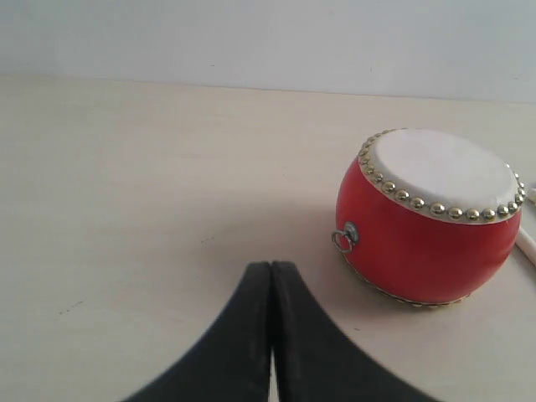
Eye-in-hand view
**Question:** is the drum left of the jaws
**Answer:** no

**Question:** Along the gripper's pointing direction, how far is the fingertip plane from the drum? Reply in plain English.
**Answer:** Only counting the approach direction, the drum is forward of the fingertip plane by 153 mm.

